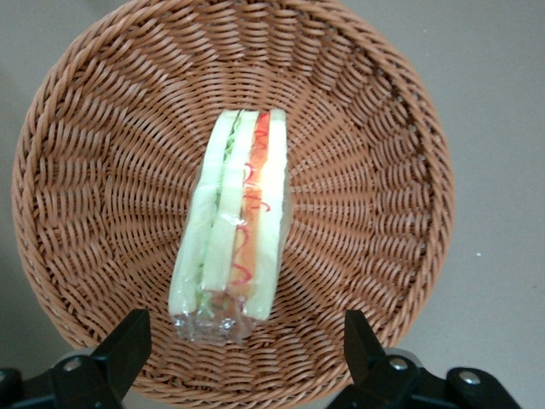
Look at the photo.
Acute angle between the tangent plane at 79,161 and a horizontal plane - 62°
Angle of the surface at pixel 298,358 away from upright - 34°
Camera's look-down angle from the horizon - 85°
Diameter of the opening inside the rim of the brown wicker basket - 273 mm
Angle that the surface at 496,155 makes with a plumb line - 90°
